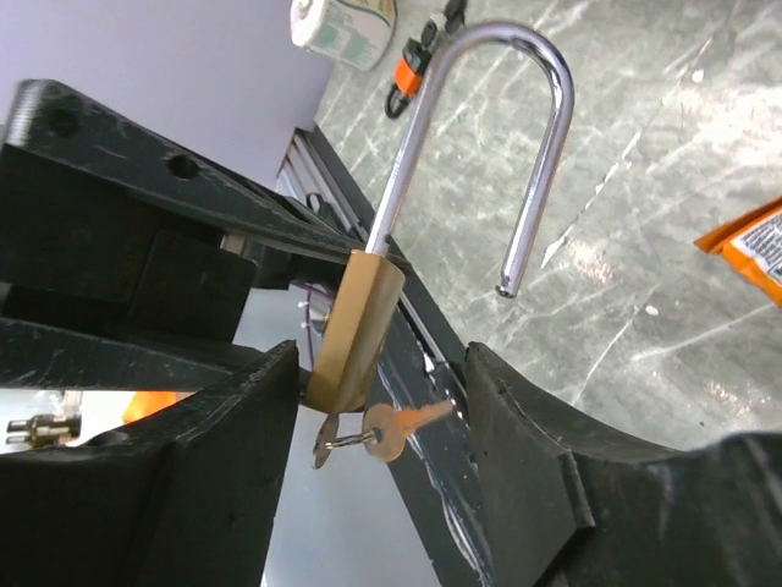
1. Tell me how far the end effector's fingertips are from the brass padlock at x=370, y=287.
2.7 centimetres
